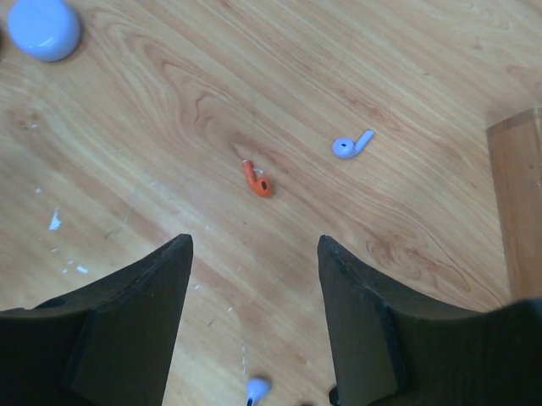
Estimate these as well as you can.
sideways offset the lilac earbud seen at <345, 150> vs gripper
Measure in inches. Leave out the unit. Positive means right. +2.4
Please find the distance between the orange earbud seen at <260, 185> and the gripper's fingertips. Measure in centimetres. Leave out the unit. 9.3
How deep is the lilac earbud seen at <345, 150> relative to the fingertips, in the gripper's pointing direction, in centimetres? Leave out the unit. 10.2
